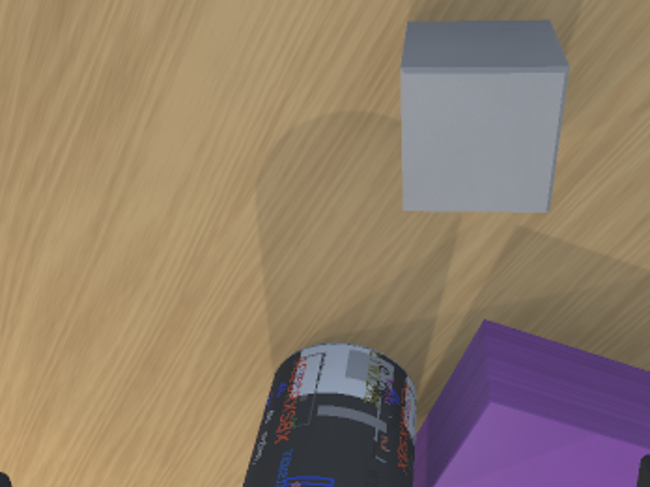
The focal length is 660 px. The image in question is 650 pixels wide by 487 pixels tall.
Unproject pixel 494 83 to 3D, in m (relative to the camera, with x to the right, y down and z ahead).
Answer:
(0.048, -0.046, 0.189)

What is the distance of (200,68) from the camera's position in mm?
252

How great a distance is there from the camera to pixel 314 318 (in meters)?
0.31

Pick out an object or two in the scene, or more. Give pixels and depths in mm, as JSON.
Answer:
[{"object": "box", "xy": [566, 486], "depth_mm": 279}, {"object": "block", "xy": [480, 114], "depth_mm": 195}]

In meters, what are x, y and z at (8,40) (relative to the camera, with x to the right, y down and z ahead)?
(-0.114, -0.073, 0.258)

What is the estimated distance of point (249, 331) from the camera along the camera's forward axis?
32.3cm

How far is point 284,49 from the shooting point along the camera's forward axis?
243mm

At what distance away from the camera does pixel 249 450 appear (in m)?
0.38

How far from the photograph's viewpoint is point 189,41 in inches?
9.74

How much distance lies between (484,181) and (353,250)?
0.301ft

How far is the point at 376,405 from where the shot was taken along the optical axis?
28.6cm

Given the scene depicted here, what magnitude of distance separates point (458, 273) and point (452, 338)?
0.04 meters

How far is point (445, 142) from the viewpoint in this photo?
0.662ft

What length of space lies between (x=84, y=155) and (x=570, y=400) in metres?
0.23
